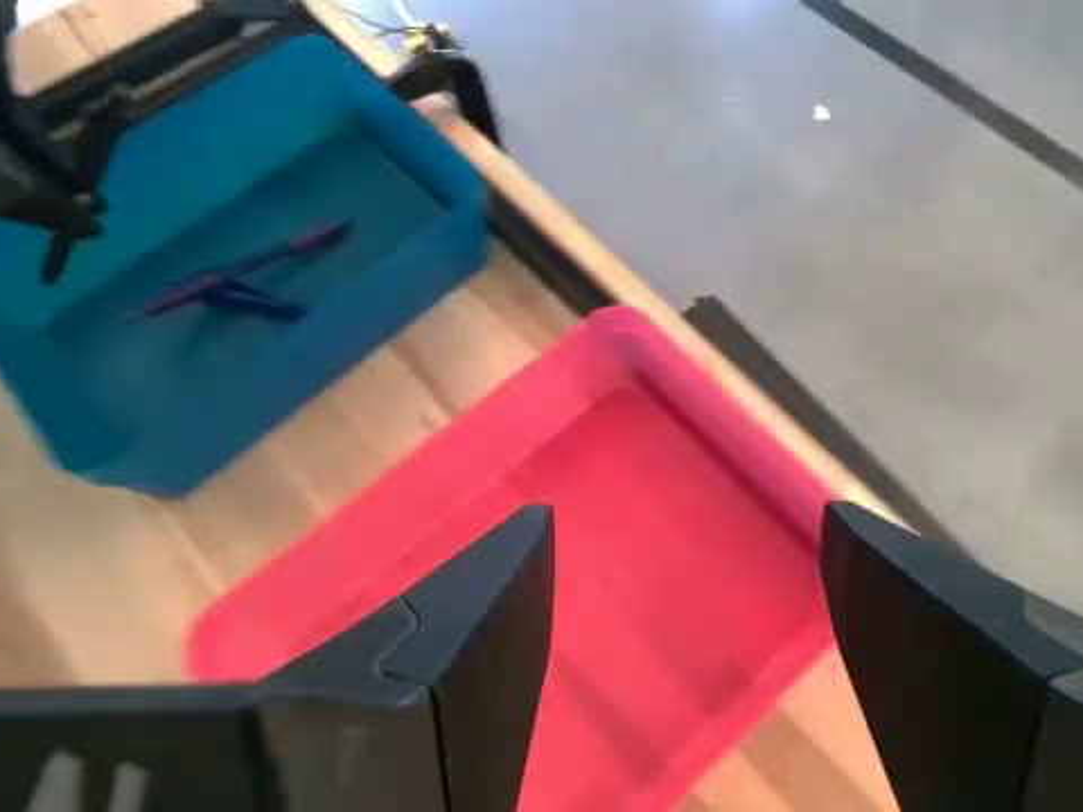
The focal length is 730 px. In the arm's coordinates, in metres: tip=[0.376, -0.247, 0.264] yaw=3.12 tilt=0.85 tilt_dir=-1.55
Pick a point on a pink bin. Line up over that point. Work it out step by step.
Pink bin: at (610, 438)
Going straight down, the gripper lands at: (673, 714)
Error right in the picture ≈ -0.032 m
Error up in the picture ≈ 0.141 m
Picture right, in the arm's axes = (cos(yaw), sin(yaw)) = (cos(3.12), sin(3.12)) = (-1.000, 0.022)
Picture up, in the arm's axes = (-sin(yaw), cos(yaw)) = (-0.022, -1.000)
Move = error right · picture right + error up · picture up = -0.032 · (-1.000, 0.022) + 0.141 · (-0.022, -1.000) = (0.029, -0.142) m
Target = tip + move = (0.376, -0.247) + (0.029, -0.142) = (0.405, -0.389) m
Length of the move = √(0.029² + (-0.142)²) = 0.145 m
Lined up before moving (within 0.02 m)? 0.145 ≥ 0.02, so no
